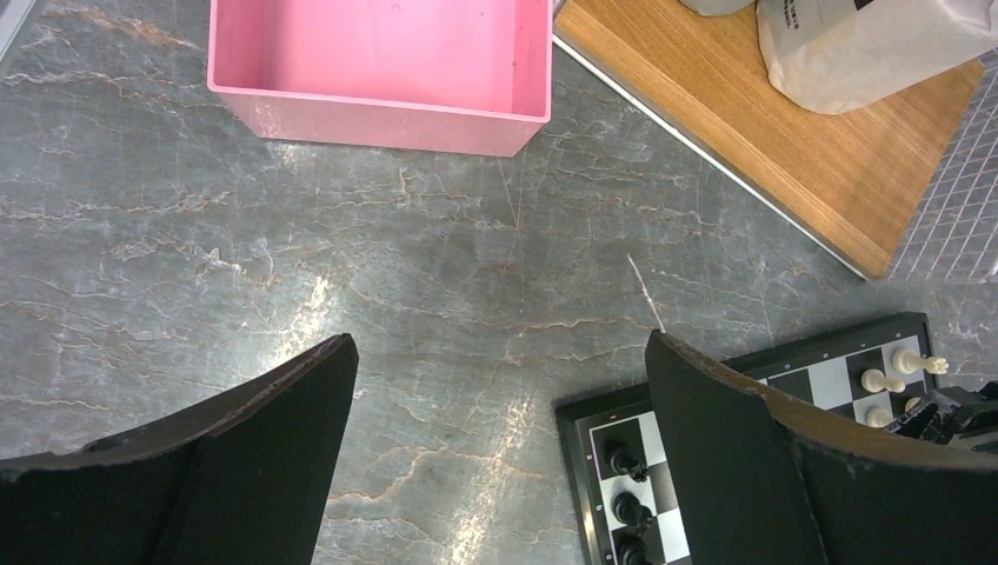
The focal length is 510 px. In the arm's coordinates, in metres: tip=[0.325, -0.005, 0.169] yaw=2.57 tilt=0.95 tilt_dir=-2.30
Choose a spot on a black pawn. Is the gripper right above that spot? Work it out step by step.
Black pawn: at (625, 464)
Going straight down, the gripper lands at: (444, 328)
Offset right in the picture ≈ 0.106 m
Offset up in the picture ≈ -0.079 m
Picture right, in the arm's axes = (cos(yaw), sin(yaw)) = (cos(2.57), sin(2.57)) = (-0.841, 0.541)
Picture up, in the arm's axes = (-sin(yaw), cos(yaw)) = (-0.541, -0.841)
Move = offset right * picture right + offset up * picture up = 0.106 * (-0.841, 0.541) + (-0.079) * (-0.541, -0.841) = (-0.046, 0.124) m
New position = tip + move = (0.325, -0.005) + (-0.046, 0.124) = (0.279, 0.119) m
Distance to move = sqrt((-0.046)^2 + 0.124^2) = 0.132 m
Lined up (within 0.02 m)? 0.132 >= 0.02, so no
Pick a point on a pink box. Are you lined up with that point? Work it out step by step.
Pink box: at (390, 73)
Going straight down, the gripper lands at: (444, 328)
Offset right in the picture ≈ -0.034 m
Offset up in the picture ≈ 0.151 m
Picture right, in the arm's axes = (cos(yaw), sin(yaw)) = (cos(2.57), sin(2.57)) = (-0.841, 0.541)
Picture up, in the arm's axes = (-sin(yaw), cos(yaw)) = (-0.541, -0.841)
Move = offset right * picture right + offset up * picture up = -0.034 * (-0.841, 0.541) + 0.151 * (-0.541, -0.841) = (-0.053, -0.145) m
New position = tip + move = (0.325, -0.005) + (-0.053, -0.145) = (0.272, -0.150) m
Distance to move = sqrt((-0.053)^2 + (-0.145)^2) = 0.154 m
Lined up (within 0.02 m)? 0.154 >= 0.02, so no
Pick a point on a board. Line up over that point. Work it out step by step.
Board: at (812, 367)
Going straight down, the gripper lands at: (444, 328)
Offset right in the picture ≈ 0.247 m
Offset up in the picture ≈ -0.028 m
Picture right, in the arm's axes = (cos(yaw), sin(yaw)) = (cos(2.57), sin(2.57)) = (-0.841, 0.541)
Picture up, in the arm's axes = (-sin(yaw), cos(yaw)) = (-0.541, -0.841)
Move = offset right * picture right + offset up * picture up = 0.247 * (-0.841, 0.541) + (-0.028) * (-0.541, -0.841) = (-0.193, 0.157) m
New position = tip + move = (0.325, -0.005) + (-0.193, 0.157) = (0.132, 0.152) m
Distance to move = sqrt((-0.193)^2 + 0.157^2) = 0.249 m
Already lined up (within 0.02 m)? 0.249 >= 0.02, so no
